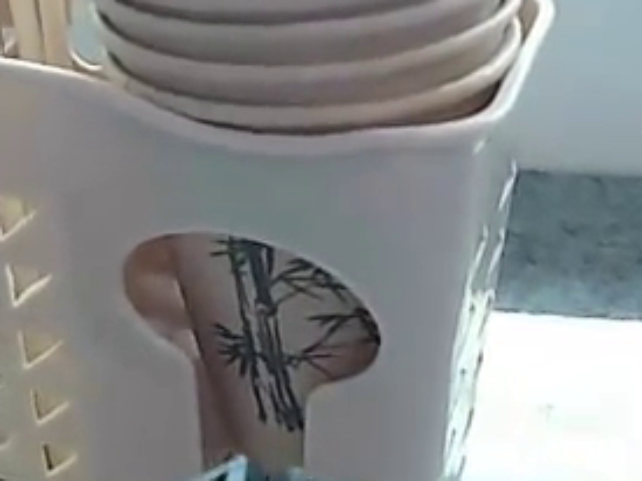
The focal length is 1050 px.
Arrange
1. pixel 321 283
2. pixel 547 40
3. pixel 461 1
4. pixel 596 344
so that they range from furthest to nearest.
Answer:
pixel 547 40
pixel 596 344
pixel 321 283
pixel 461 1

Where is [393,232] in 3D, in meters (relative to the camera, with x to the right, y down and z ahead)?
(0.011, -0.001, 0.167)

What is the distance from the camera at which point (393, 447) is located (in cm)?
19.6

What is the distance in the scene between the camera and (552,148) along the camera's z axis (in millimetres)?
484

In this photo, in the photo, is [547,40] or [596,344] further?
[547,40]

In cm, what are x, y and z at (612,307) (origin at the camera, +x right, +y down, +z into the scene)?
(11.1, 2.5, 39.7)

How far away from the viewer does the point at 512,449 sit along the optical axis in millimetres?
329

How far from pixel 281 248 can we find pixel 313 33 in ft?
0.127

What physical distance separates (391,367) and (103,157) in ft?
0.200

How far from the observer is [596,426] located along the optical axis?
0.339 metres

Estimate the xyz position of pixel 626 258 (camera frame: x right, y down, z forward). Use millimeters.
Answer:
(125, 7, 428)

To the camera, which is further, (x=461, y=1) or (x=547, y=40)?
(x=547, y=40)

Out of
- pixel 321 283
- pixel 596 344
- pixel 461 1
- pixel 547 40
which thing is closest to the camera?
pixel 461 1

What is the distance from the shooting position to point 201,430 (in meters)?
0.209

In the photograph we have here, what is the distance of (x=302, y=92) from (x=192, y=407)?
7.6 centimetres

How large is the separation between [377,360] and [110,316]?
0.052 meters

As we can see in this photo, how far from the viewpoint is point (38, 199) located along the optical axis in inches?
7.36

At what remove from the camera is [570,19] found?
1.478ft

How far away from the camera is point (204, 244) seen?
0.185 meters

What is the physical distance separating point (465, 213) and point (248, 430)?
0.071m

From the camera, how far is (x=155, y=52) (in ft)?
0.539

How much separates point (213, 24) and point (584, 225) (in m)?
0.320
